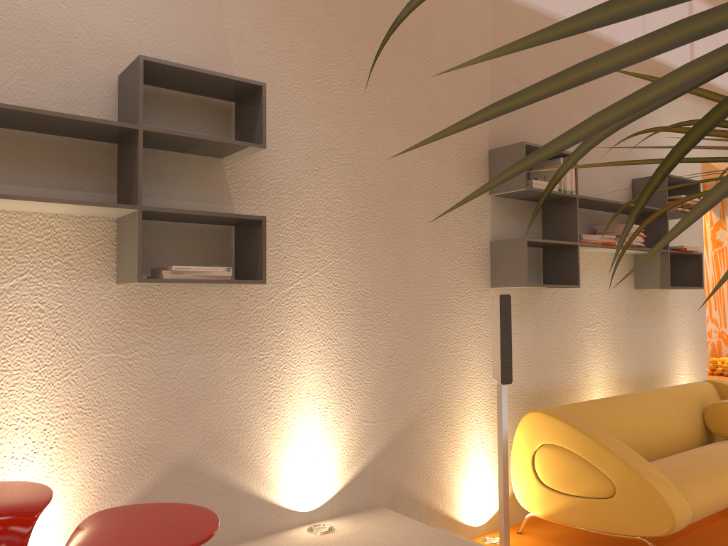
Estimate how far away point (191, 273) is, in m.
2.360
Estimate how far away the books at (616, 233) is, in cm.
411.1
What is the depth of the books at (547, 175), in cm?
372.9
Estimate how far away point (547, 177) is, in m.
3.687
